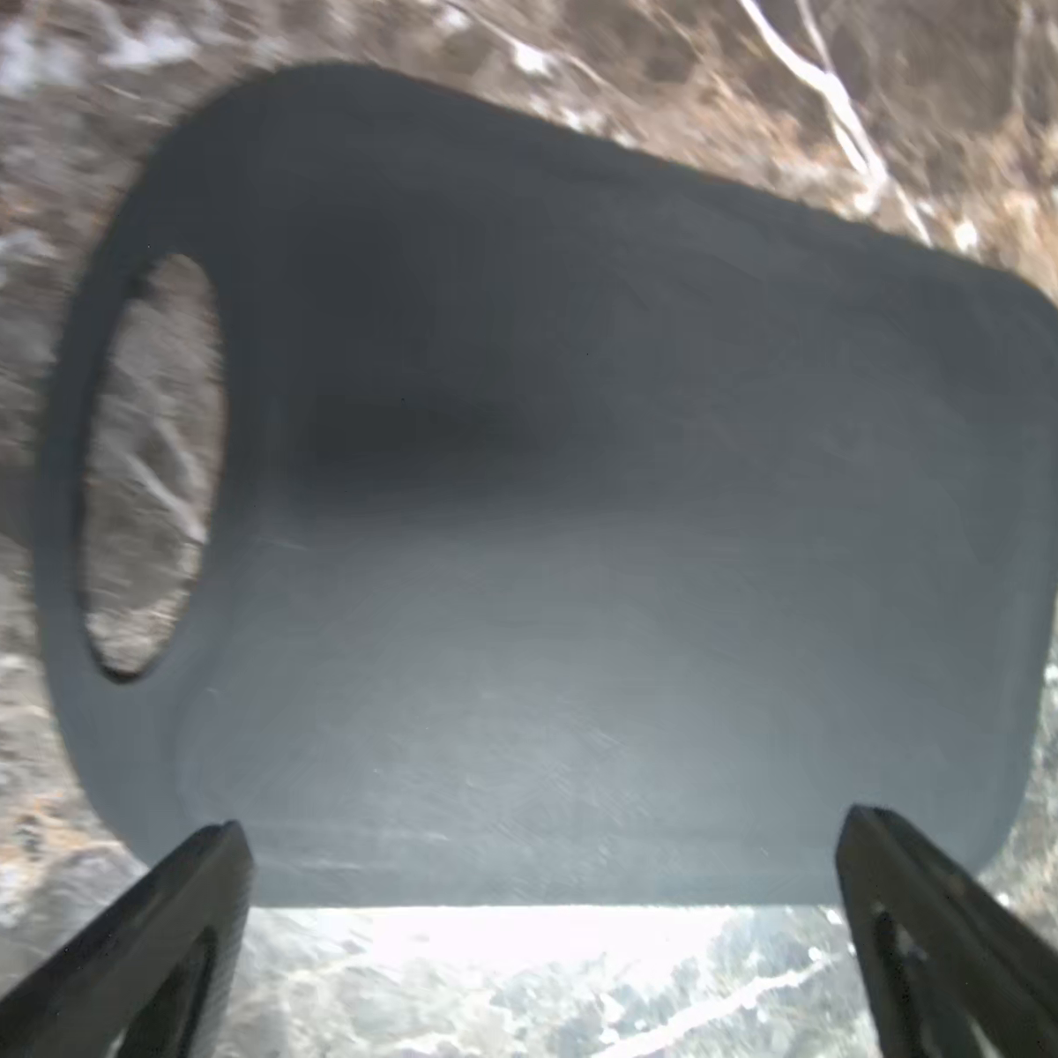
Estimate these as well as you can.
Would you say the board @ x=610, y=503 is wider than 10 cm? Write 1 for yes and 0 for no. 1
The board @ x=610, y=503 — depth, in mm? Around 176 mm.
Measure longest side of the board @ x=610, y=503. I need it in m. Looks like 0.323 m.
